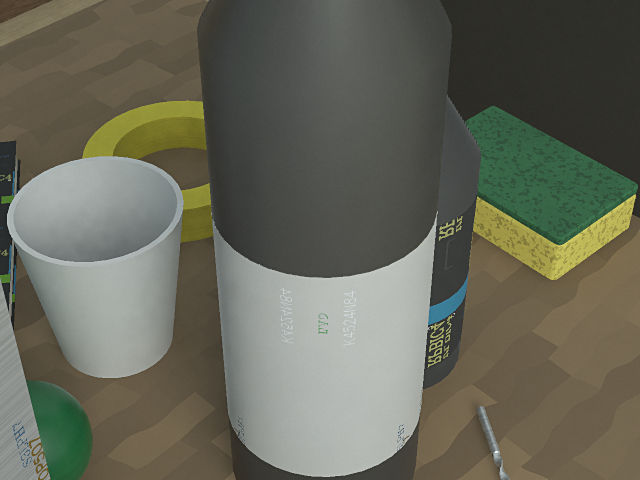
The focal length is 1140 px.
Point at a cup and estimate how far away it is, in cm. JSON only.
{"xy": [101, 224], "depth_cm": 59.7}
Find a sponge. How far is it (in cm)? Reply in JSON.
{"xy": [544, 195], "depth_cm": 64.4}
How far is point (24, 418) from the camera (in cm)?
39.0
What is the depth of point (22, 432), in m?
0.392
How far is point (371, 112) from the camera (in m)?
0.368
